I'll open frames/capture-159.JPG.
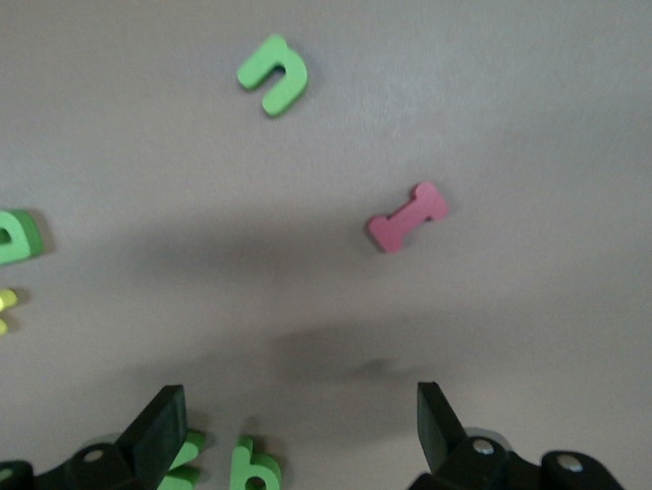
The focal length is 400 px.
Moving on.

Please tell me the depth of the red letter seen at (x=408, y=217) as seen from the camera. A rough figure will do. About 16 cm.
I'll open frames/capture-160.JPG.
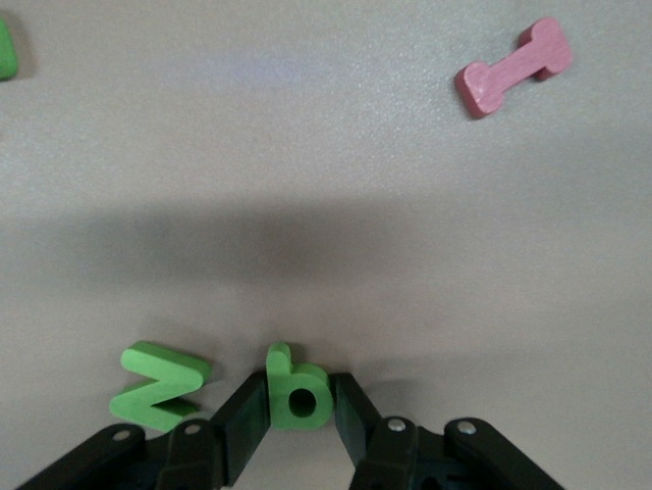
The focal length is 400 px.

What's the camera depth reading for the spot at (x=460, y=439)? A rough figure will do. Its depth is about 10 cm.
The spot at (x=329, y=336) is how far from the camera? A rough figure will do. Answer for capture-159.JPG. 18 cm, roughly.
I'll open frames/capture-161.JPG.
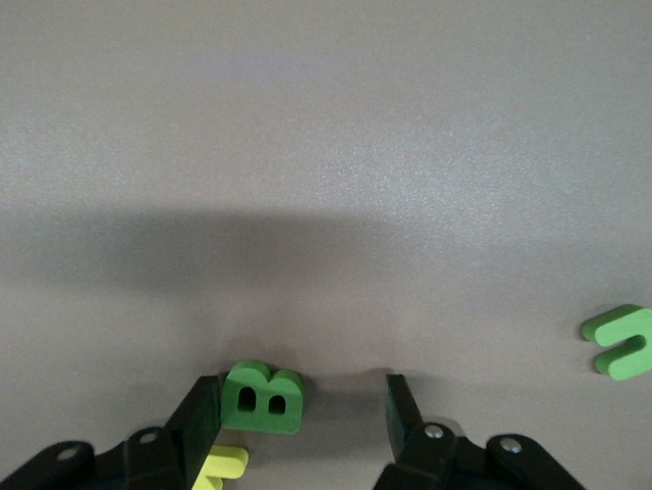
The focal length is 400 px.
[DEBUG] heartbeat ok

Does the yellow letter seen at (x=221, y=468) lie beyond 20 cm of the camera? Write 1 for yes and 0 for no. 0
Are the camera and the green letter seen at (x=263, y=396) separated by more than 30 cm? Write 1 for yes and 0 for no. 0
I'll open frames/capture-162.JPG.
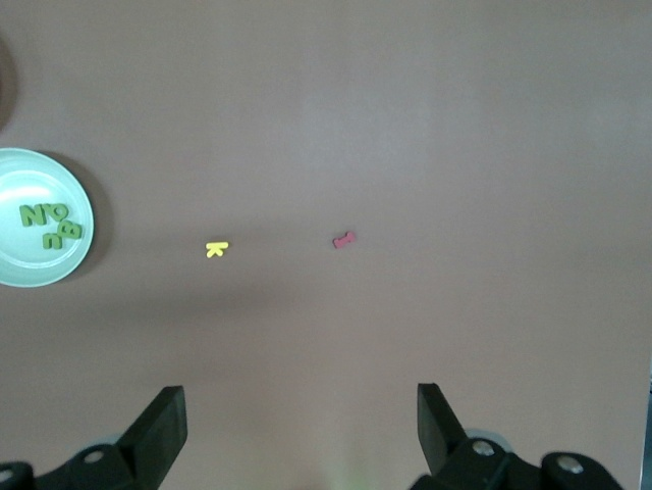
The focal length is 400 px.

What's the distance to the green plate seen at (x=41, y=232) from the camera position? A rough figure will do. 58 cm or so.
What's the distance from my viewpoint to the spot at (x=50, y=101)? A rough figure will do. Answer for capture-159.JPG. Roughly 17 cm from the viewpoint.
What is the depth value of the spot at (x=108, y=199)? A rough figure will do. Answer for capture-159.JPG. It's 17 cm away.
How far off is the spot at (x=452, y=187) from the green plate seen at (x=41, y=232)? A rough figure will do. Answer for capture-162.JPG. Best guess: 63 cm.
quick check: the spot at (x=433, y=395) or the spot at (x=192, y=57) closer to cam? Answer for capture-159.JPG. The spot at (x=433, y=395), by the look of it.
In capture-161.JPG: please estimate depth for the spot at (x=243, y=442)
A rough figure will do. 16 cm.
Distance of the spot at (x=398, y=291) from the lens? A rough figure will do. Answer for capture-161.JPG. The depth is 15 cm.
